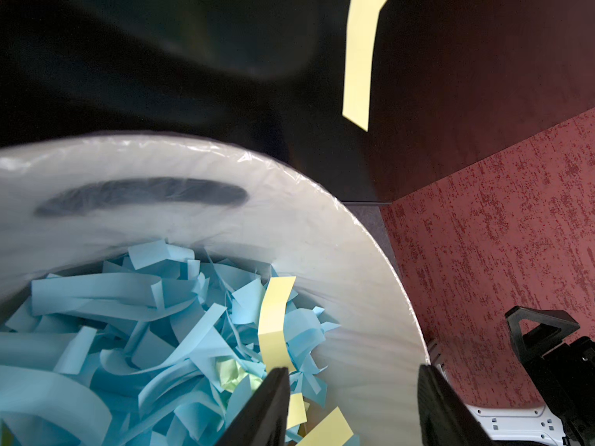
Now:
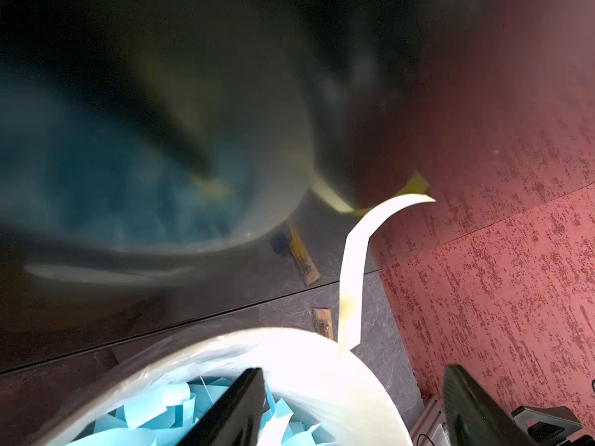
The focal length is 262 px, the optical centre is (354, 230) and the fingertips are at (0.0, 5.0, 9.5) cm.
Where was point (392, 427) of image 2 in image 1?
[396, 301]
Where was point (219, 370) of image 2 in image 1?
[224, 246]
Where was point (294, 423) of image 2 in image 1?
[298, 303]
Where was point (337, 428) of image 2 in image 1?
[340, 311]
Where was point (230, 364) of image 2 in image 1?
[233, 231]
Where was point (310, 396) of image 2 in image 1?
[314, 281]
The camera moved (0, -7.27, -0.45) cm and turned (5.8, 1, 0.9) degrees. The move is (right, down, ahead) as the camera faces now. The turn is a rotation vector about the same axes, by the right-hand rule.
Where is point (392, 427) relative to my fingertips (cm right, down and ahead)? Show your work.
In image 1: (396, 301)
Lens distortion: small, but non-square pixels can throw off triangulation
Estimated depth ≈ 20.8 cm
Right of the camera ≈ 3.0 cm
Down from the camera ≈ 14.7 cm
Offset = (right, down, depth) − fingertips = (3.0, 14.7, 20.8) − (0.0, 5.0, 9.5) = (3.0, 9.7, 11.3) cm
Is that point where the fingertips would close? no
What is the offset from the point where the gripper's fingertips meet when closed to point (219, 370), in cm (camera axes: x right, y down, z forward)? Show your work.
In image 1: (224, 246)
Lens distortion: small, but non-square pixels can throw off triangulation
Estimated depth ≈ 20.8 cm
Right of the camera ≈ -10.7 cm
Down from the camera ≈ 10.5 cm
Offset = (right, down, depth) − fingertips = (-10.7, 10.5, 20.8) − (0.0, 5.0, 9.5) = (-10.7, 5.5, 11.3) cm
Is that point where the fingertips would close? no
